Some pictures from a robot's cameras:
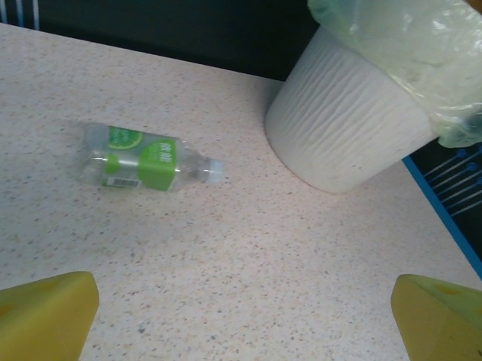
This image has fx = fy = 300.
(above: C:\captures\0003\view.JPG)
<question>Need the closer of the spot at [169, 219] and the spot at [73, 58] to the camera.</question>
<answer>the spot at [169, 219]</answer>
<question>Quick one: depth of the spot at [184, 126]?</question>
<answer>44.3 centimetres</answer>
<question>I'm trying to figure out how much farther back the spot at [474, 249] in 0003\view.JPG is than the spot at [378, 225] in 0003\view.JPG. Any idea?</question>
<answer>12.0 centimetres</answer>
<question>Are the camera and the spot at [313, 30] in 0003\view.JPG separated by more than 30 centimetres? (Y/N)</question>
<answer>Y</answer>
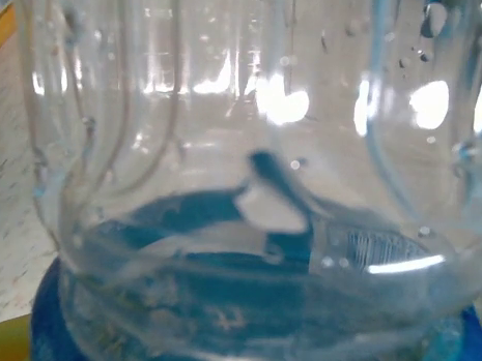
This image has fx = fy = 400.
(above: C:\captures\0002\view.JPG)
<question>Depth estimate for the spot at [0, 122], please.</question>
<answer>22.8 centimetres</answer>
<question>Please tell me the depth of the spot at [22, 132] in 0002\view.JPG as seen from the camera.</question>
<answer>23.3 centimetres</answer>
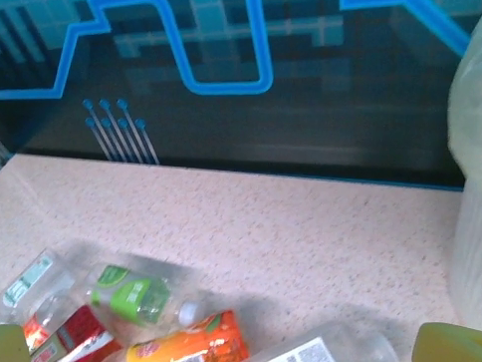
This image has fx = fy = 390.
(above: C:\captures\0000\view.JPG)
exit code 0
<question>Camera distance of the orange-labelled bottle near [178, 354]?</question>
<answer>38.9 centimetres</answer>
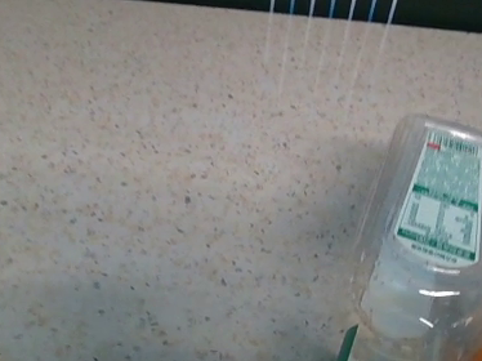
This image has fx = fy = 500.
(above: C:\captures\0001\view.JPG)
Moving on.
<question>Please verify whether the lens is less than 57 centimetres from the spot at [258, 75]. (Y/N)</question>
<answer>Y</answer>
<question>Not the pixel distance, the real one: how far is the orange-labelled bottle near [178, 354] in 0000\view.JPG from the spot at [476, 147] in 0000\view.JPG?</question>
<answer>32.0 centimetres</answer>
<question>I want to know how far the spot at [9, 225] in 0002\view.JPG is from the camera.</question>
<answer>21.6 centimetres</answer>
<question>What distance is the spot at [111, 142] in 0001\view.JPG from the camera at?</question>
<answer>30.9 centimetres</answer>
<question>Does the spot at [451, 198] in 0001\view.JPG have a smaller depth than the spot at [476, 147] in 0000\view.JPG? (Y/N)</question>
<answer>Y</answer>
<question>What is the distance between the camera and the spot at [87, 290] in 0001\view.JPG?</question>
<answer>23.2 centimetres</answer>
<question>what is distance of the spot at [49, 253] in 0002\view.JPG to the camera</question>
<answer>22.2 centimetres</answer>
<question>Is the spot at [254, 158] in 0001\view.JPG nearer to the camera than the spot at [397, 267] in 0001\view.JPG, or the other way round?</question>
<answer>the spot at [397, 267] in 0001\view.JPG</answer>
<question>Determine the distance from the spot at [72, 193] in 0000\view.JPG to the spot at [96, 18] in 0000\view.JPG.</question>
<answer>31.6 centimetres</answer>
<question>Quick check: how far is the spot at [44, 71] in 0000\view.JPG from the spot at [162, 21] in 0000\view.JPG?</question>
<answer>26.1 centimetres</answer>
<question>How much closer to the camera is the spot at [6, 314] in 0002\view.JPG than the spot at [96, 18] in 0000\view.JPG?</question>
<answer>32.3 centimetres</answer>
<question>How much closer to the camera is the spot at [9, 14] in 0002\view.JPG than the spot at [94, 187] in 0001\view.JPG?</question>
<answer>7.5 centimetres</answer>
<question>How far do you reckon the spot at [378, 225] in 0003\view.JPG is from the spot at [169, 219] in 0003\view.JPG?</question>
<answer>37.7 centimetres</answer>
